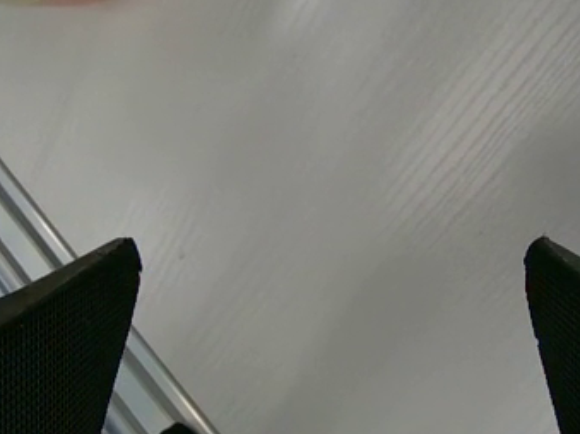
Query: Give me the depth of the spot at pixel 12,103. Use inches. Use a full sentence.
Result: From the viewpoint of this photo, the spot at pixel 12,103 is 15.7 inches away.
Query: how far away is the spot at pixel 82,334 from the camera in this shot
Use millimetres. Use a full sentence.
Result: The spot at pixel 82,334 has a depth from the camera of 127 millimetres.
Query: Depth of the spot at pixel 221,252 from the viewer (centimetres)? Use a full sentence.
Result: The distance between the lens and the spot at pixel 221,252 is 32.7 centimetres.
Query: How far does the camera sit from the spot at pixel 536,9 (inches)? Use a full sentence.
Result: The spot at pixel 536,9 lies at roughly 8.7 inches from the camera.
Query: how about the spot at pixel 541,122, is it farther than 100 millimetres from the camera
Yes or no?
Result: Yes
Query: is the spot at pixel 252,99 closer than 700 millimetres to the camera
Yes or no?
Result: Yes
